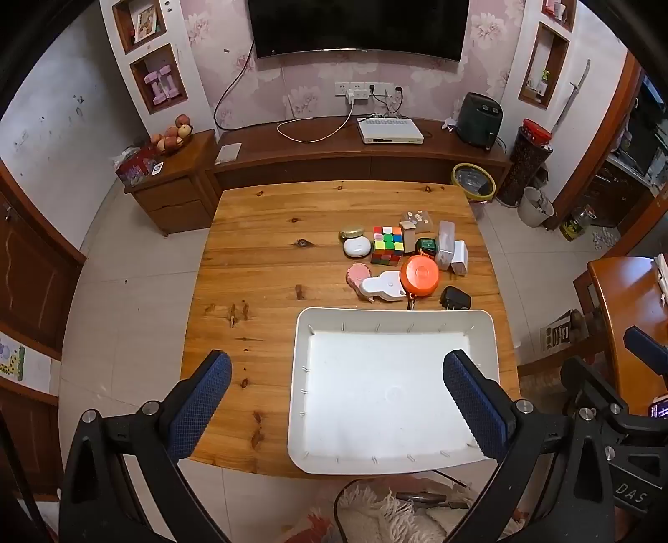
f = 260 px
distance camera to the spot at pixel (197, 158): 1013 mm
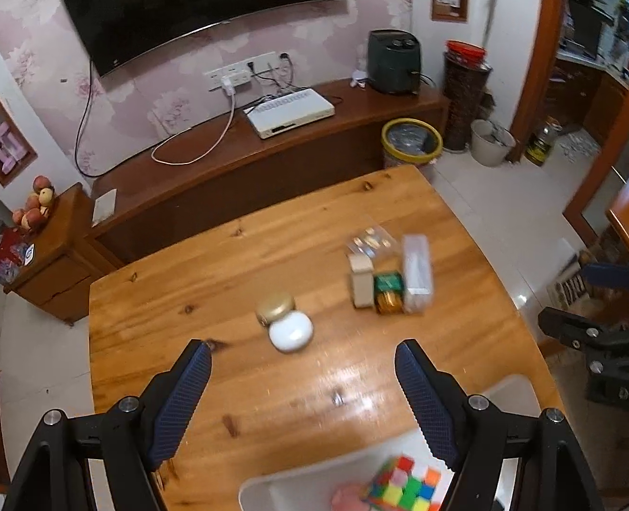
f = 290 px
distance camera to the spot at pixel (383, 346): 338 mm
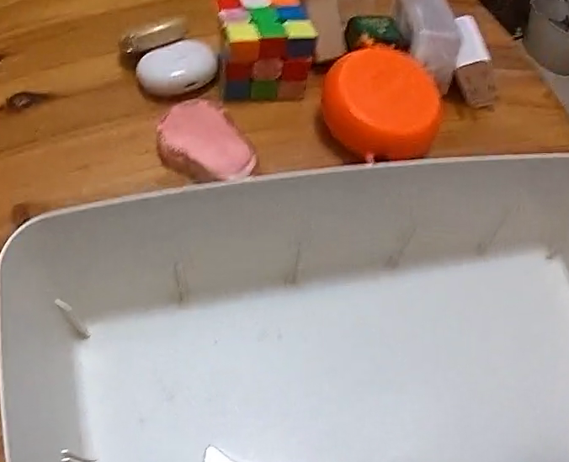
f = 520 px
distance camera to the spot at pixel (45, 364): 189 mm
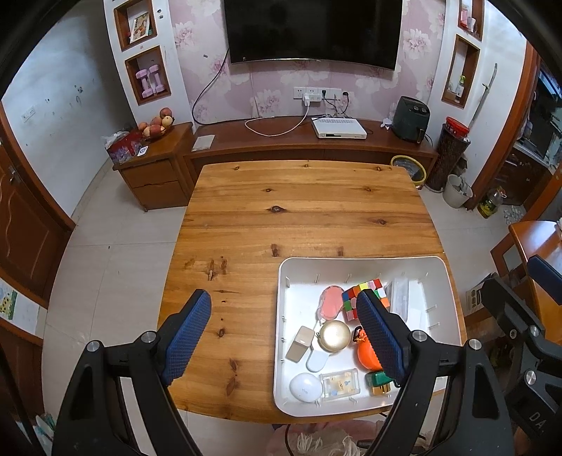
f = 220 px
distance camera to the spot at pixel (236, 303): 376 mm
